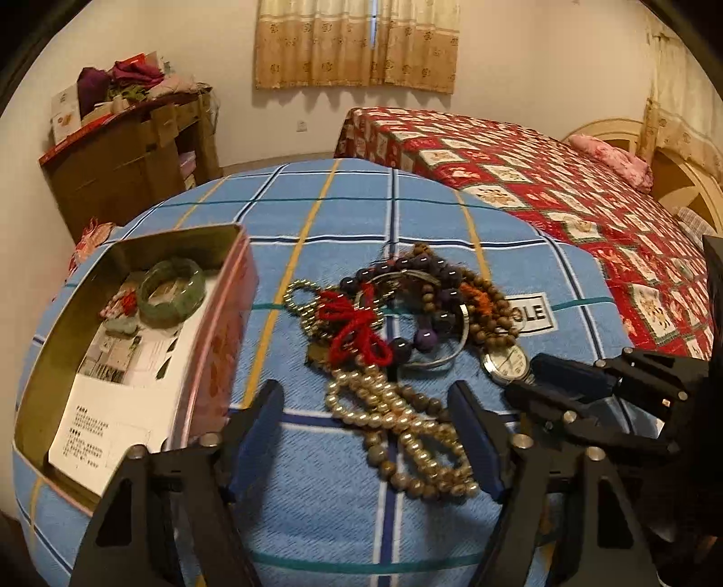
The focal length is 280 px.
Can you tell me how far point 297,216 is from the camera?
0.26m

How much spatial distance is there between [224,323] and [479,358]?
5.97 inches

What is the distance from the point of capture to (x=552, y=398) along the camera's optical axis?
11.5cm

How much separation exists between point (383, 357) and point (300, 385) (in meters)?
0.05

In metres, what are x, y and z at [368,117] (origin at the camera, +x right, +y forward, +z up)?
(0.014, 0.821, 0.693)

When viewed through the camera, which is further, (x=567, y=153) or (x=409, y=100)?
(x=409, y=100)

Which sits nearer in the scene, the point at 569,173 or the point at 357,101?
the point at 569,173

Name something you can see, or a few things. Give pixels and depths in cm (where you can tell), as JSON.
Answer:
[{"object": "red patterned cover", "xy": [565, 190], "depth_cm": 42.9}, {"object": "blue checked cloth", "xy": [316, 510], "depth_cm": 10.2}, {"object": "green bangle", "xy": [172, 294]}, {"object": "red cord", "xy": [357, 330]}, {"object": "pink tin box", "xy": [213, 361], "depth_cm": 12.2}, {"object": "brown cabinet", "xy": [131, 158]}]

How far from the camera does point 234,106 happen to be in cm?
143.0

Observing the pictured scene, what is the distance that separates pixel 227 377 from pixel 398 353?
0.09m

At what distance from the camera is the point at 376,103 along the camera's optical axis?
1693mm

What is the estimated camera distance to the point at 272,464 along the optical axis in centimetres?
11.6

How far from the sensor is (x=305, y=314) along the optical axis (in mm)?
176

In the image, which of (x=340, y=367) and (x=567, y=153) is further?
(x=567, y=153)

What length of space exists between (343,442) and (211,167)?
2046 millimetres

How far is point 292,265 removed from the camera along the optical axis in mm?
214

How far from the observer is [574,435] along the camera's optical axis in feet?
0.29

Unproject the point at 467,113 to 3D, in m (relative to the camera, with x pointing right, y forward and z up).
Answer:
(0.879, 1.815, 1.697)
